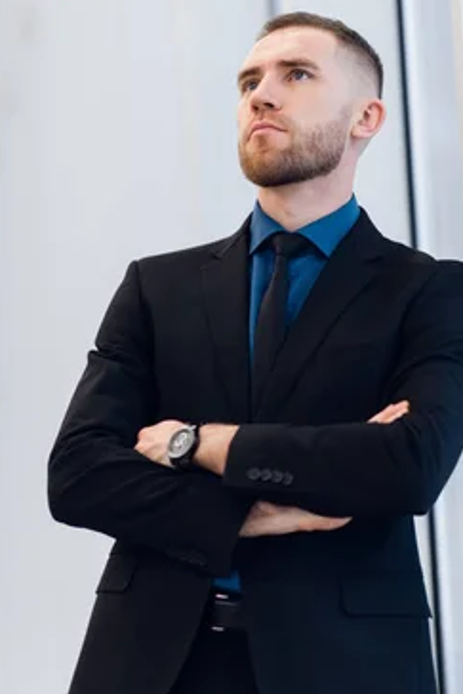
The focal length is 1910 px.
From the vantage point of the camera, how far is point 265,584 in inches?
95.3

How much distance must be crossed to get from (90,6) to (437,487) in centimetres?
372

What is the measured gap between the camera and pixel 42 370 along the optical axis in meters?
6.34

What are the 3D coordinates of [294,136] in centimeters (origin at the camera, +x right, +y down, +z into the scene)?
(9, -29, 263)

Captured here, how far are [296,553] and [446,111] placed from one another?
145cm

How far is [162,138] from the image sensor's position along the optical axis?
5.02 metres

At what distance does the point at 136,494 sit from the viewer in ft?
8.20

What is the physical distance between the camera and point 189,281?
8.88 ft

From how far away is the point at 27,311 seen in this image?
6.77m

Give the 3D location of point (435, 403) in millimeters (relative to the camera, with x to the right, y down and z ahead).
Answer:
(262, 72, 2468)

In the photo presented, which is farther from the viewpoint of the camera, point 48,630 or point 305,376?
point 48,630

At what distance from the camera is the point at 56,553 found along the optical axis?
5860 millimetres

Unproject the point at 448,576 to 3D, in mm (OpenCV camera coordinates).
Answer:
(417, 441, 3699)

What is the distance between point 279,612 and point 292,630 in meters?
0.03

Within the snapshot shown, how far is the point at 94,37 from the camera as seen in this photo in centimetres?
580

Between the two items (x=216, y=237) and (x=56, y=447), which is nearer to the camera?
(x=56, y=447)

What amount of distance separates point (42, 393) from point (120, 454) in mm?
3751

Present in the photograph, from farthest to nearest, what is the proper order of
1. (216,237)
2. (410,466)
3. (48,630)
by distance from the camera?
1. (48,630)
2. (216,237)
3. (410,466)

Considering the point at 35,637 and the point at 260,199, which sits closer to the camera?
the point at 260,199

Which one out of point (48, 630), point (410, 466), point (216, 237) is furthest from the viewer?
point (48, 630)

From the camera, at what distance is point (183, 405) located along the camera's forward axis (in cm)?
262

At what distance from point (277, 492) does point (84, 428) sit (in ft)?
1.12

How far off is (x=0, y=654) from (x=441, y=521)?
3668mm
